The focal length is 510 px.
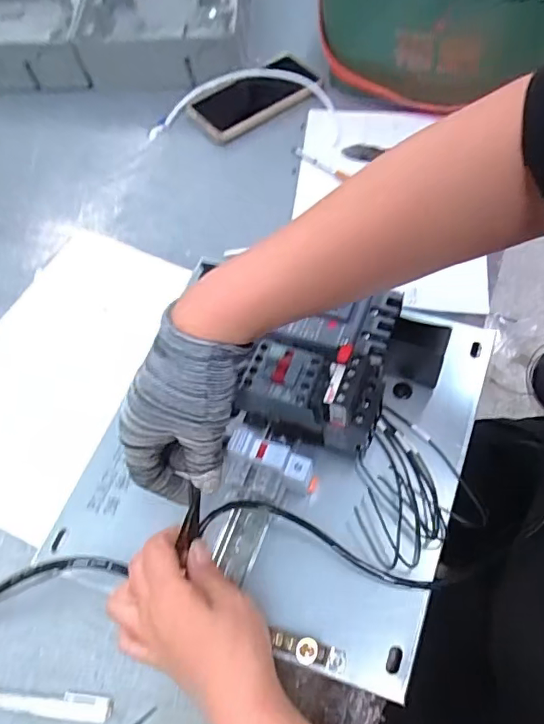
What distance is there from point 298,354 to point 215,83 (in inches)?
17.99

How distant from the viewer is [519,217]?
29.0 centimetres

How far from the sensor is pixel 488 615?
1.253ft

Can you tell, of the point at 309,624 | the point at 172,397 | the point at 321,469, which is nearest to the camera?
the point at 172,397

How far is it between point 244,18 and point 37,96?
0.919 ft

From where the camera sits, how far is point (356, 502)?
1.346ft

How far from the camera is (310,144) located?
0.638 metres

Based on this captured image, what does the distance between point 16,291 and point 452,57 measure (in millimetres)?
545

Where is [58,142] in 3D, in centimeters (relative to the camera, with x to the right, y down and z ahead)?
(-25.1, -26.1, 71.2)

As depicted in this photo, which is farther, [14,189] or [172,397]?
[14,189]

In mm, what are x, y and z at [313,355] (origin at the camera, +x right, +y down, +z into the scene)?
(35, -2, 389)

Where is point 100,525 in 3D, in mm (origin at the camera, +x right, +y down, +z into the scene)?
(-137, 139, 431)

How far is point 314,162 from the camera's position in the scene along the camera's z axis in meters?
0.626

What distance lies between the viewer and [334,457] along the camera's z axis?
0.429m

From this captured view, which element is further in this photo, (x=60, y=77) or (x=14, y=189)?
(x=60, y=77)

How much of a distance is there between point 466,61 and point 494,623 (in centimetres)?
60.7

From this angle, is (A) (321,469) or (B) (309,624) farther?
(A) (321,469)

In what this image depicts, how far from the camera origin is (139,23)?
78.3 cm

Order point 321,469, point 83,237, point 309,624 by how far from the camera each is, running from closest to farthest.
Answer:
1. point 309,624
2. point 321,469
3. point 83,237

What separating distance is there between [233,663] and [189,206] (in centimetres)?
48.6

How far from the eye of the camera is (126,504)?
434 millimetres

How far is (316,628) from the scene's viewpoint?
0.359 meters
